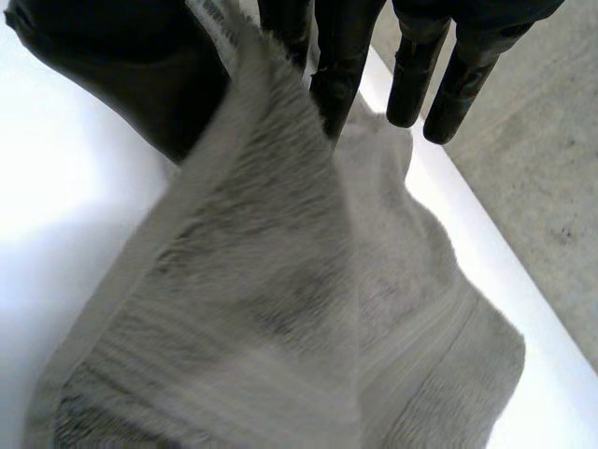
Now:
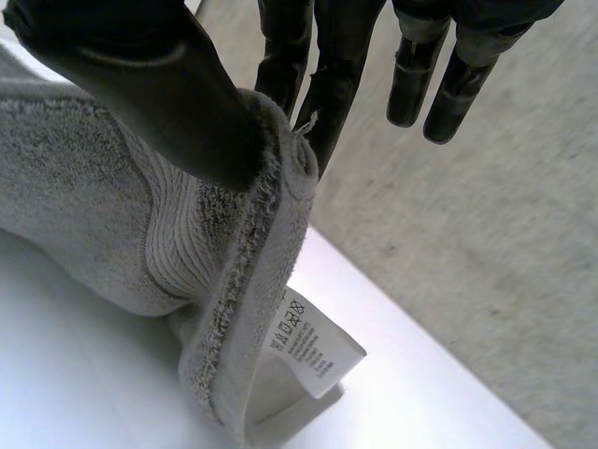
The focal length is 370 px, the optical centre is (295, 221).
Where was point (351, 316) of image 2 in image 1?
[502, 304]
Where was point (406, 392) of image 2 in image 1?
[554, 420]
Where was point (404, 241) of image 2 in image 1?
[591, 232]
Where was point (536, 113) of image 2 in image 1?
out of view
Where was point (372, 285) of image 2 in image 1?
[522, 270]
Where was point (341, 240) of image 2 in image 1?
[498, 205]
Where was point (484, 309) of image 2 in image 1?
out of view
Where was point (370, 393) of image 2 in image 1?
[516, 409]
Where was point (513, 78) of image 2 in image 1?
out of view
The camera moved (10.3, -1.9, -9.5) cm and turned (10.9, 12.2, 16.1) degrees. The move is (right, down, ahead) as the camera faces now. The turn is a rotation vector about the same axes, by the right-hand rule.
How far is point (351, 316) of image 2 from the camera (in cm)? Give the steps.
Match in image 1: (502, 304)
Lens distortion: small
Without the rotation = (502, 304) rotated by (-10.9, -12.2, -16.1) degrees = (439, 321)
Disparity in x = 439 - 351 = 88 px
Pixels from centre = 439 - 295 = 144 px
Depth = (focal length * move right - pixels from centre * move ahead) / disparity = (370 * 10.3 - 144 * (-9.5)) / 88 = (3811 - (-1368)) / 88 = 5179 / 88 = 58.9 cm
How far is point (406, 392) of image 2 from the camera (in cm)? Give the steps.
Match in image 1: (554, 420)
Lens distortion: small
Without the rotation = (554, 420) rotated by (-10.9, -12.2, -16.1) degrees = (521, 415)
Disparity in x = 521 - 406 = 115 px
Pixels from centre = 521 - 295 = 226 px
Depth = (focal length * move right - pixels from centre * move ahead) / disparity = (370 * 10.3 - 226 * (-9.5)) / 115 = (3811 - (-2147)) / 115 = 5958 / 115 = 51.8 cm
